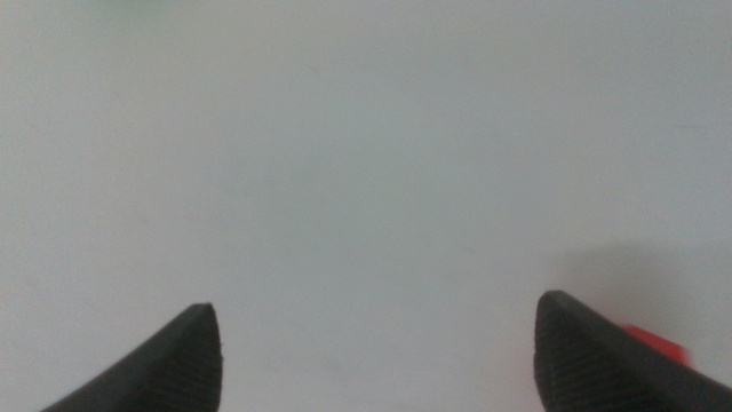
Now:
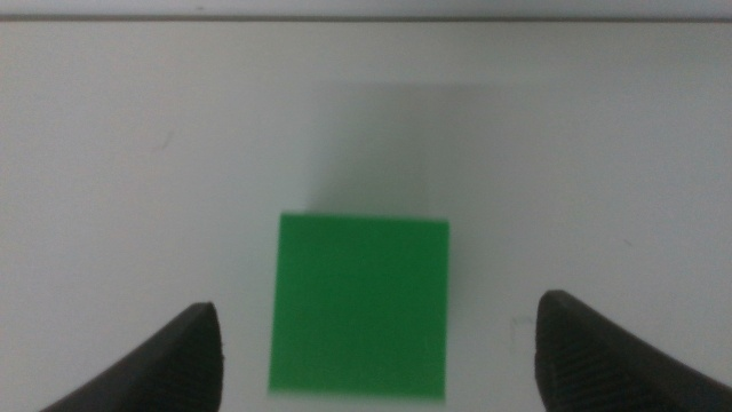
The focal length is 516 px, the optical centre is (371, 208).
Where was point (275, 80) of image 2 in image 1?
out of view
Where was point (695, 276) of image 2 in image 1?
out of view
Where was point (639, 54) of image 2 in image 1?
out of view
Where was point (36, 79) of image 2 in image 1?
out of view
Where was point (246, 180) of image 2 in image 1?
out of view
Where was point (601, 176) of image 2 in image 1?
out of view
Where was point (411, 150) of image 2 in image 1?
out of view
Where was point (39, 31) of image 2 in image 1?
out of view
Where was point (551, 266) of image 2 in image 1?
out of view
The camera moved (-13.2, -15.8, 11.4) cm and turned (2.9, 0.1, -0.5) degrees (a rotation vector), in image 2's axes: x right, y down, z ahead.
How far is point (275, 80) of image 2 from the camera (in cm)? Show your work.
In image 1: out of view, so can't triangulate
Depth by eye: about 21.0 cm
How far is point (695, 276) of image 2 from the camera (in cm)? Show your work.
In image 1: out of view, so can't triangulate
Depth by eye: about 19.9 cm
